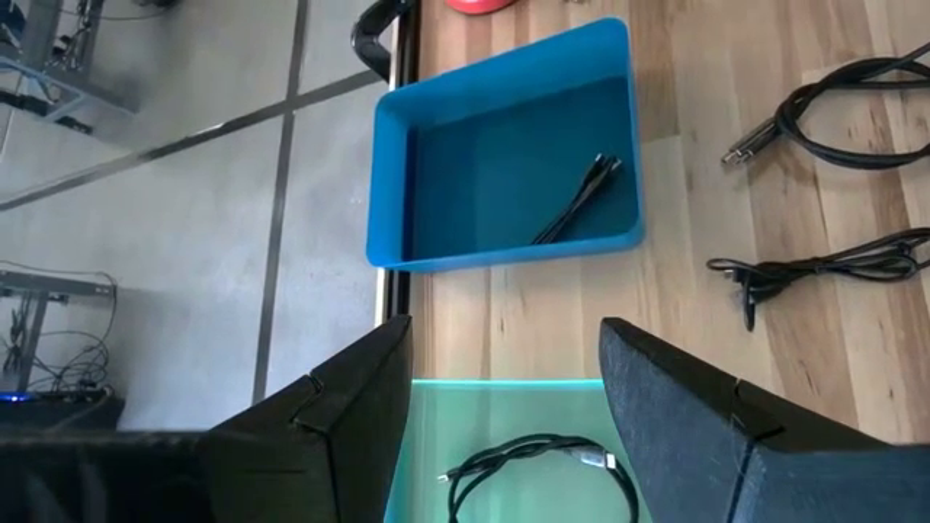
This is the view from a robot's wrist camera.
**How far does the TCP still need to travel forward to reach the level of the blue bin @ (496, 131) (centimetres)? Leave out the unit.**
41.4

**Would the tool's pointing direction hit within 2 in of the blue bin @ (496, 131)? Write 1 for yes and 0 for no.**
1

